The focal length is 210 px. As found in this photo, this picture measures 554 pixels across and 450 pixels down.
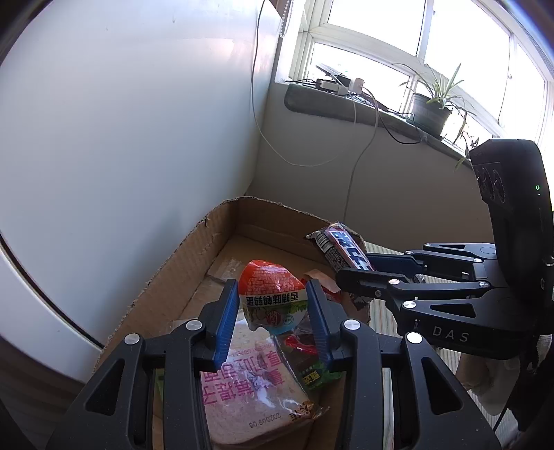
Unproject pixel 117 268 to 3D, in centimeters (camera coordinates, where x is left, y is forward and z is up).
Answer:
(13.6, 14.8, -3.3)

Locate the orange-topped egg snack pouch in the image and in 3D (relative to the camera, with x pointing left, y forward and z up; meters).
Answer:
(272, 298), at (0.000, 0.112, -0.037)

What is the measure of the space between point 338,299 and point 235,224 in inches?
6.24

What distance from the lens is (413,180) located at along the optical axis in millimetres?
556

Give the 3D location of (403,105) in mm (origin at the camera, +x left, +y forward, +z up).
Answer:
(-842, 1011, 807)

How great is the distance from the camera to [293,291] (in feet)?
0.38

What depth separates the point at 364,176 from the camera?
59.1cm

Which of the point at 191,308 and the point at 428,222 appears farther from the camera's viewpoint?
the point at 428,222

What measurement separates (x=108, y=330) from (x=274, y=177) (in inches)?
24.00

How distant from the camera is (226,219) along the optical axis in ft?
0.83

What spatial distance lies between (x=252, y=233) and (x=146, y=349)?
0.22 meters

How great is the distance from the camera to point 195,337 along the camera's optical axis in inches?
2.81

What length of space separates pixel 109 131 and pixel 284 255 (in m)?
0.24

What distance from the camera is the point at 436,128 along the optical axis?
1.544 ft

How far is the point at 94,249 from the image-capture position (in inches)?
4.54

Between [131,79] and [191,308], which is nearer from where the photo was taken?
[131,79]

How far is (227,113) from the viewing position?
0.30m

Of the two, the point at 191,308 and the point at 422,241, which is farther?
the point at 422,241
